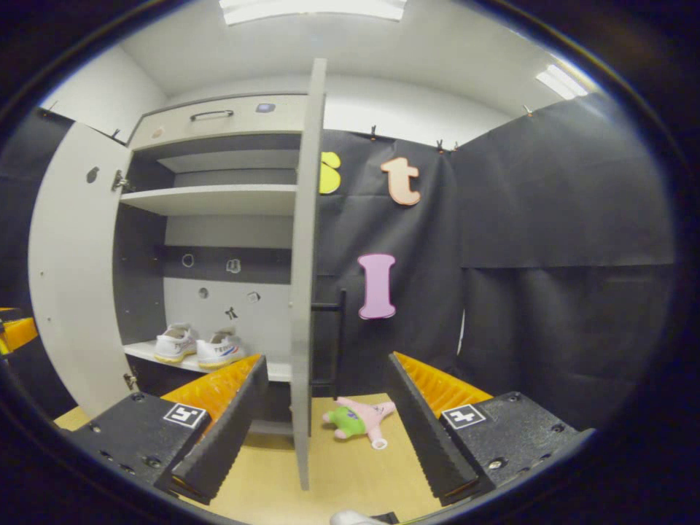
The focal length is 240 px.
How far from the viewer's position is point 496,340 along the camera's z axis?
2.848ft

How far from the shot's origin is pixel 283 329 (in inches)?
27.21

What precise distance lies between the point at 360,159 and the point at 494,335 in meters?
1.160

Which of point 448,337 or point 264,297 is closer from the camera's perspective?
point 264,297

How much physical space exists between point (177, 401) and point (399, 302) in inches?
40.92

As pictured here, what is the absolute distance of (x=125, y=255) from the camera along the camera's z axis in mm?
400

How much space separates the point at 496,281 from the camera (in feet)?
2.972

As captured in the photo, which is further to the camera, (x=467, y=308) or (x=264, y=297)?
(x=467, y=308)

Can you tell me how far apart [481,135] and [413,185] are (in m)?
0.519

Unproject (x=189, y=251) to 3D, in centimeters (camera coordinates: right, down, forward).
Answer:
(-52.3, -4.6, 63.4)

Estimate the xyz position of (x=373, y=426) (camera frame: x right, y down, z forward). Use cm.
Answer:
(10.2, 63.2, 60.8)

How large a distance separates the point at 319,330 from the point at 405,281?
18.29 inches

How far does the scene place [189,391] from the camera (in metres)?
0.077

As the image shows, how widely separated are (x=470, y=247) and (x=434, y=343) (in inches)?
22.56

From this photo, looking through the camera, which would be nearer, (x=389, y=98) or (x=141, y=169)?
(x=141, y=169)

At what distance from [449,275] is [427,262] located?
14.6 centimetres

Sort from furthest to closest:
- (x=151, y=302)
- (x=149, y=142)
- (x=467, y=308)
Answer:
(x=467, y=308)
(x=151, y=302)
(x=149, y=142)

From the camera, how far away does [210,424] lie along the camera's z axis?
5.9cm

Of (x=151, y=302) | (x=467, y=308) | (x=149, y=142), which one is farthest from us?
(x=467, y=308)

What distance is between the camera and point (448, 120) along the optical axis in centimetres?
123.1

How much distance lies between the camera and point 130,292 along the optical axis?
420 millimetres

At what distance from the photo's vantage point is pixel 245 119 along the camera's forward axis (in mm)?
410

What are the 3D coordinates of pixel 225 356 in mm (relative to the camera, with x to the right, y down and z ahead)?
(-279, 245, 439)
